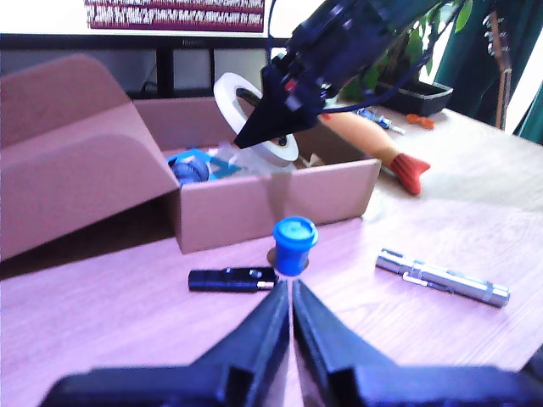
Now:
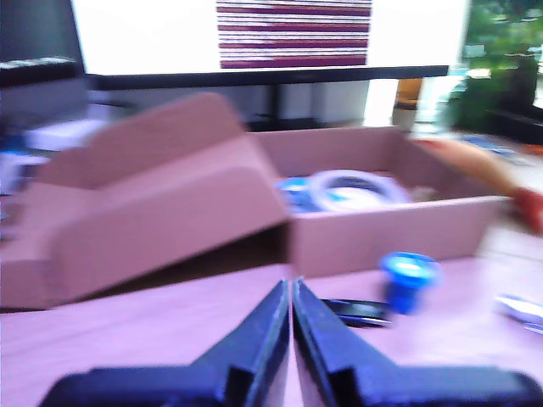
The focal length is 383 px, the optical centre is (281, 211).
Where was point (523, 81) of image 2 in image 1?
[410, 57]
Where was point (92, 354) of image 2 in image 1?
out of view
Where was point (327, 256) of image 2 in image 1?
[218, 226]
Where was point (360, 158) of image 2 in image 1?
hidden
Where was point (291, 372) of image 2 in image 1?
[179, 347]
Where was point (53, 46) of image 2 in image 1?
out of view
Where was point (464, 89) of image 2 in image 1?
hidden
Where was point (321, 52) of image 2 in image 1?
[212, 17]
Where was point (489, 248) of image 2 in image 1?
[375, 210]
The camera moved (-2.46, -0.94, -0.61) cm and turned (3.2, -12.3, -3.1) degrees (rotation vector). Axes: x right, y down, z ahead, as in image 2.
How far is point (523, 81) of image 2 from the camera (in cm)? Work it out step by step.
Same point in image 1: (410, 57)
Lens distortion: small
Without the rotation = (410, 57) rotated by (-3.2, 12.3, 3.1) degrees = (515, 77)
Disparity in x = 515 - 523 = -8 px, too small to triangulate
Depth: about 70.9 cm
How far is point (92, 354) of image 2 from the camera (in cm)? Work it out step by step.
Same point in image 1: out of view, so can't triangulate
Depth: about 27.0 cm
